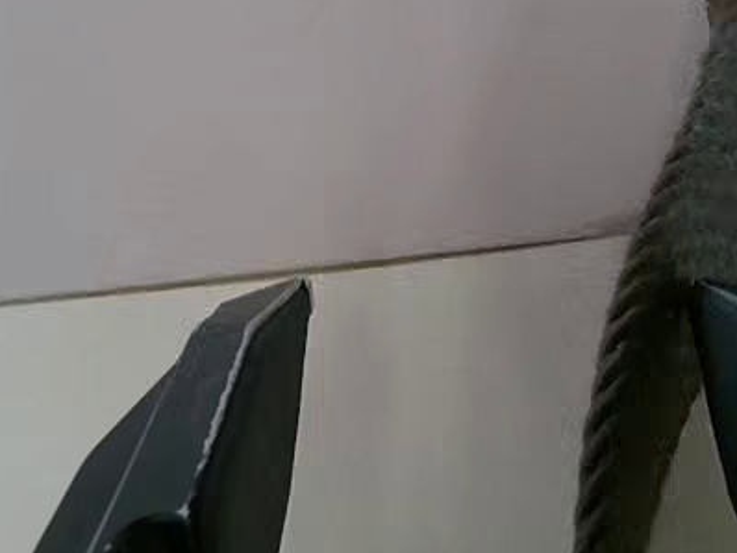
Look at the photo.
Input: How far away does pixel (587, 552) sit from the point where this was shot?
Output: Around 3.0 inches.
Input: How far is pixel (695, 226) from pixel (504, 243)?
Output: Estimated: 2.4 inches.
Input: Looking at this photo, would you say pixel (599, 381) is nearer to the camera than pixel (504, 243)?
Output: Yes.
